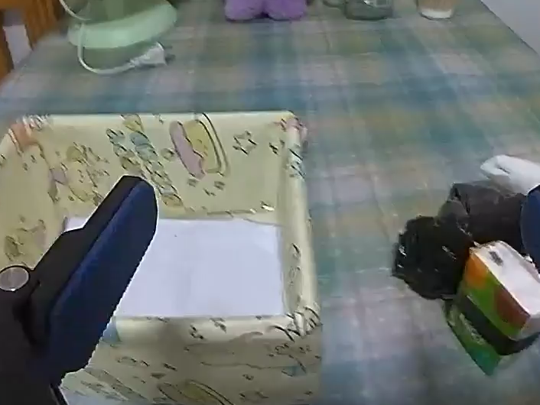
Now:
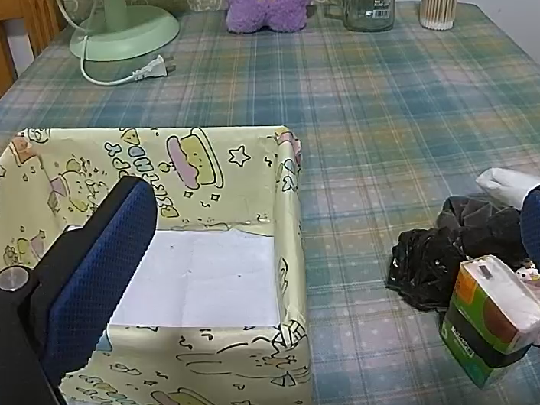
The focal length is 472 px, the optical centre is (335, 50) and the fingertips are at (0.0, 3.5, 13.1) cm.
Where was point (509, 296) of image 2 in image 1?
[520, 281]
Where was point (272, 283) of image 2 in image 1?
[279, 272]
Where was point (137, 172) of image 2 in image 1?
[139, 161]
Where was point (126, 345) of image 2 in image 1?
[134, 336]
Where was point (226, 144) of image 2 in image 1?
[232, 131]
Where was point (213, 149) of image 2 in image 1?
[218, 135]
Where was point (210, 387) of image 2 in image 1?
[220, 378]
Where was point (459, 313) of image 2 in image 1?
[468, 300]
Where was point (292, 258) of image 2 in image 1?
[304, 245]
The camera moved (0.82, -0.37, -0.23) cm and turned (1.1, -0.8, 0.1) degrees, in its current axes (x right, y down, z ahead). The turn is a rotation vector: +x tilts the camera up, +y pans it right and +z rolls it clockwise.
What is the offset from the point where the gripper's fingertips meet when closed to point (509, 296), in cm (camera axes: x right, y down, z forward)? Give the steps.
Same point in image 1: (520, 281)
Lens distortion: large, but it has little effect on this depth
Without the rotation = (520, 281) rotated by (-1.1, 0.8, -0.1) degrees = (530, 293)
Parallax in x = 530 - 509 = 21 px
Pixels from centre = 530 - 335 = 195 px
Depth = (focal length * move right - pixels from centre * move ahead) / parallax = (472 * 0.82 - 195 * (-0.23)) / 21 = (387.04 - (-44.85)) / 21 = 431.89 / 21 = 20.6 cm
Right of the camera: about 8.9 cm
Down from the camera: about 12.6 cm
From the fingertips = (right, down, depth) - fingertips = (8.9, 12.6, 20.6) - (0.0, 3.5, 13.1) = (8.9, 9.1, 7.5) cm
Between the fingers? no
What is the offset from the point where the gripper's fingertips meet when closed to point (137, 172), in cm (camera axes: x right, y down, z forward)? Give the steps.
Same point in image 1: (139, 161)
Lens distortion: too large to triangulate
Depth: about 29.4 cm
Right of the camera: about -13.5 cm
Down from the camera: about 8.3 cm
From the fingertips = (right, down, depth) - fingertips = (-13.5, 8.3, 29.4) - (0.0, 3.5, 13.1) = (-13.5, 4.8, 16.3) cm
Between the fingers? no
